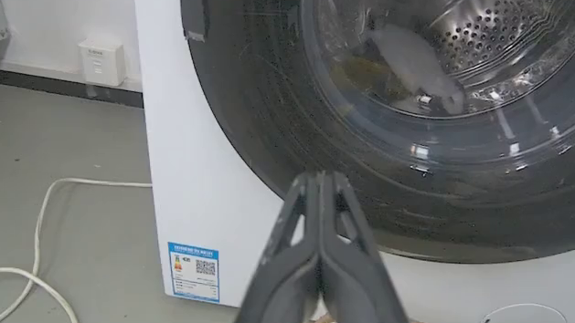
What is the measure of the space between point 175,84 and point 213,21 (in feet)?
0.321

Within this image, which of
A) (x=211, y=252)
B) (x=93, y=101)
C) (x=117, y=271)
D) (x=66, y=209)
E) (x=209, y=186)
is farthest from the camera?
(x=93, y=101)

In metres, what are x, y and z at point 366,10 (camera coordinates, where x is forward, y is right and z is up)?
(0.418, 0.074, 0.143)

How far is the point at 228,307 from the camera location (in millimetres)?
694

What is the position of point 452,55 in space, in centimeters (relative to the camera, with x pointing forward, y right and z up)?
(42.5, 16.0, 10.4)

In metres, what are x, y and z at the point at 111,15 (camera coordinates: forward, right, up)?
(1.062, -0.406, 0.339)

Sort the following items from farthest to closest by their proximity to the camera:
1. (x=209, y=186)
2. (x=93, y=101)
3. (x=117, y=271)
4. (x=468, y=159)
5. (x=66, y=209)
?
(x=93, y=101) > (x=66, y=209) > (x=117, y=271) > (x=209, y=186) > (x=468, y=159)

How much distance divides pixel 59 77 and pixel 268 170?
37.21 inches

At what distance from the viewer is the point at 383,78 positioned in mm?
451

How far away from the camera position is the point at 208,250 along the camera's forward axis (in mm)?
601

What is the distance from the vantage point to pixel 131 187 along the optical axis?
92.0 cm

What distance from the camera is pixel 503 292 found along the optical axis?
550 millimetres

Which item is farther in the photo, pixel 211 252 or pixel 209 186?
pixel 211 252

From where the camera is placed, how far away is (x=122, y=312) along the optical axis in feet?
2.236

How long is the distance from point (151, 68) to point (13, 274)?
0.483 metres

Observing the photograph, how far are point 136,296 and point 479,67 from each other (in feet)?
1.915

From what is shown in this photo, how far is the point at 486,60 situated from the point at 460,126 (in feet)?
0.234

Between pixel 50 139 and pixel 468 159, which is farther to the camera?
pixel 50 139

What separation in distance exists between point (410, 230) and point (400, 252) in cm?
3.3

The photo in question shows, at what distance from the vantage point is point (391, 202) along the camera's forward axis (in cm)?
44.7

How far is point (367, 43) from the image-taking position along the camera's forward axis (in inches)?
17.14

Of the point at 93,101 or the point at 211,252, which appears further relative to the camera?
the point at 93,101

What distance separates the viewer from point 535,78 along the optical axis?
417 mm
